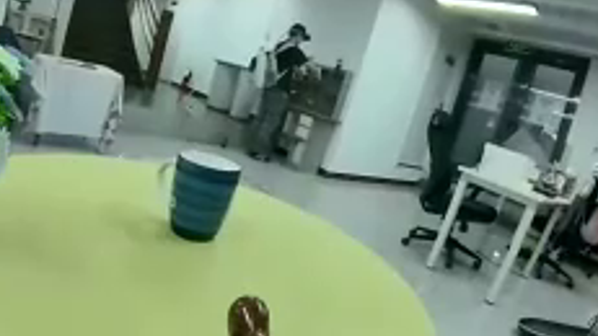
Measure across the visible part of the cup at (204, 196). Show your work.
Actual size ≈ 7.3 cm
Opposite edges: (171, 188), (231, 203)
Size in pixels = √((231 - 171)² + (203 - 188)²) = 62 px
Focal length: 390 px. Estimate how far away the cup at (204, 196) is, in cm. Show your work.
Distance = focal length · actual size / size in pixels = 390 · 7.3 / 62 = 45.9 cm
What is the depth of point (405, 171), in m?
5.843
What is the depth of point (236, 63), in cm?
572.7
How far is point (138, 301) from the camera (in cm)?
32.1
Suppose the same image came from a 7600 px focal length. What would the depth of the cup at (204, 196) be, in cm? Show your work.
Distance = focal length · actual size / size in pixels = 7600 · 7.3 / 62 = 894.8 cm
